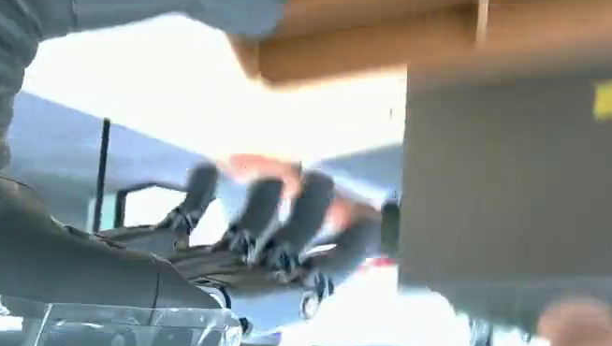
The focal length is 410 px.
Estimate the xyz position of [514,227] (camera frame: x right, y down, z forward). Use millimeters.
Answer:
(135, 36, 270)

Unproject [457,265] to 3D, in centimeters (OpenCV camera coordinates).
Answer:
(10.0, 6.1, 27.3)

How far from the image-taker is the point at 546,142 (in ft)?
0.958

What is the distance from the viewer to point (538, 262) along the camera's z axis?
0.252 m

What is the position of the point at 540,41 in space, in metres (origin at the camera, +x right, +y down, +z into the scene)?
(0.095, -0.054, 0.168)

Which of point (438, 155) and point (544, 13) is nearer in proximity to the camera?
point (544, 13)

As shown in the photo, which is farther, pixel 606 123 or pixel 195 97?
pixel 195 97

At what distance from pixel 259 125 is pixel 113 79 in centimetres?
21.8

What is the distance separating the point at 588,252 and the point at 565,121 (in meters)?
0.100

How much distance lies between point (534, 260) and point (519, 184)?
0.180ft

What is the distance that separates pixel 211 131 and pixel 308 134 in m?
0.150

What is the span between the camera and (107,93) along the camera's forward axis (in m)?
0.433

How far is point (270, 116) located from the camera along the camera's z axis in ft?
1.793

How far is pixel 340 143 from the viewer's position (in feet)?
2.300

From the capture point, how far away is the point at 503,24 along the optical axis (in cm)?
17.1

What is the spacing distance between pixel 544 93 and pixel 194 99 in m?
0.351

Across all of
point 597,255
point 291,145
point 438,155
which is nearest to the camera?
point 597,255

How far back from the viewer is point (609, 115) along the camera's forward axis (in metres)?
0.283

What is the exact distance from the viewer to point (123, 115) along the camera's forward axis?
49.6cm

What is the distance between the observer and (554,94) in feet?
1.010

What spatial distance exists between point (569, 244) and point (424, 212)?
0.297 ft

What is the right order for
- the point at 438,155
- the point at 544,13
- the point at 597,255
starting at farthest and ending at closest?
the point at 438,155 > the point at 597,255 > the point at 544,13
